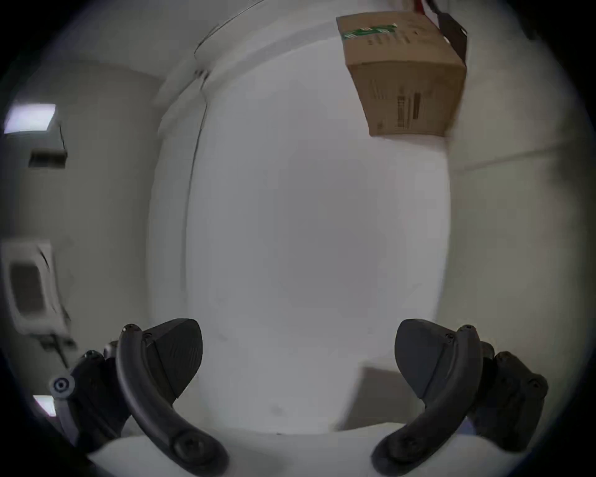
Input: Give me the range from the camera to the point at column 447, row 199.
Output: That's 75.5 cm.
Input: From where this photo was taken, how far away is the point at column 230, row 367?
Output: 178.6 cm or so.
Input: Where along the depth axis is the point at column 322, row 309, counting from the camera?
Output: That's 116.9 cm.
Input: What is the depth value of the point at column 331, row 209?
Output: Around 112.3 cm.
